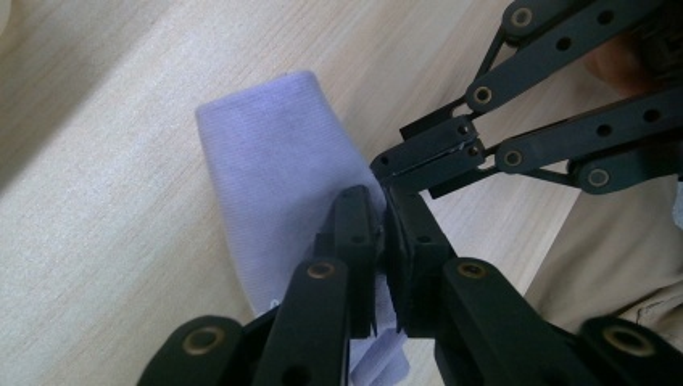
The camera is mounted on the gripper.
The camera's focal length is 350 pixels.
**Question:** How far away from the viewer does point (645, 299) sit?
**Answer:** From the lens, point (645, 299) is about 10.9in away.

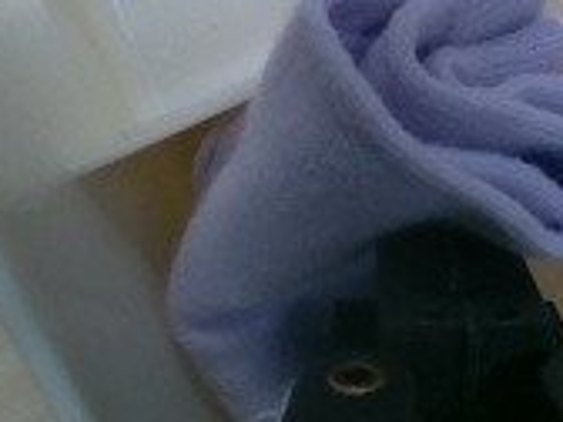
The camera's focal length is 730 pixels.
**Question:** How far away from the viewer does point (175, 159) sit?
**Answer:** From the lens, point (175, 159) is about 5.2in away.

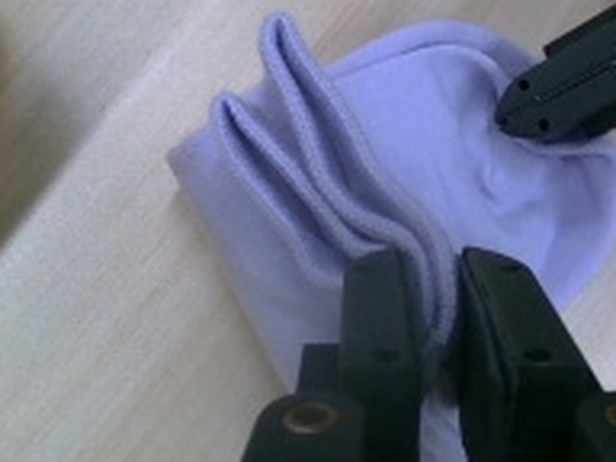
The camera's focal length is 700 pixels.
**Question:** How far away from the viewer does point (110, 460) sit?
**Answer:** From the lens, point (110, 460) is about 6.5in away.

